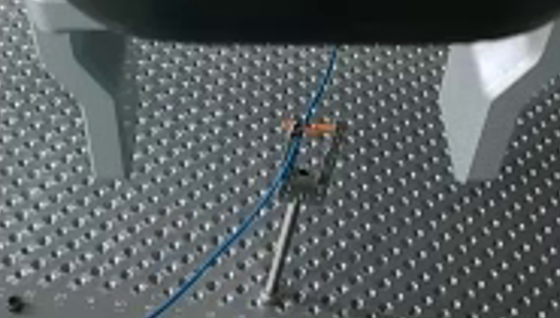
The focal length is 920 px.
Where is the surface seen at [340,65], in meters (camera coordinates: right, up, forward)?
(0.054, 0.084, 0.820)

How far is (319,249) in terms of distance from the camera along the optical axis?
2.196 ft

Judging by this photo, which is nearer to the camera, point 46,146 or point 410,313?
point 410,313

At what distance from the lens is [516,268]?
0.688m

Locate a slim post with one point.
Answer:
[283,234]

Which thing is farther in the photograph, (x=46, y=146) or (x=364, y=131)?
(x=364, y=131)

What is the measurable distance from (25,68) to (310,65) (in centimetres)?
24.6

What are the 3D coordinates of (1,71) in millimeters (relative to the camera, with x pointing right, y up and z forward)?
(-229, 72, 743)

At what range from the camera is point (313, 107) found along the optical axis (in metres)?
0.747

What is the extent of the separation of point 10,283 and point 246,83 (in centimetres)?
27.5

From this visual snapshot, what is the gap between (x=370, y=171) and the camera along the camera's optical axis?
2.406 feet

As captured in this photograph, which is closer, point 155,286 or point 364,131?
point 155,286

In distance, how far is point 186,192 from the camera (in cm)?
68.6

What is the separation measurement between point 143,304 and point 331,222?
0.158 m

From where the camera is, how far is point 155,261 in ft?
2.092

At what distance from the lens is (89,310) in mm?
601

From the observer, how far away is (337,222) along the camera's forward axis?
691 mm

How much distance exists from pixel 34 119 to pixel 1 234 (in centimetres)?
11.6
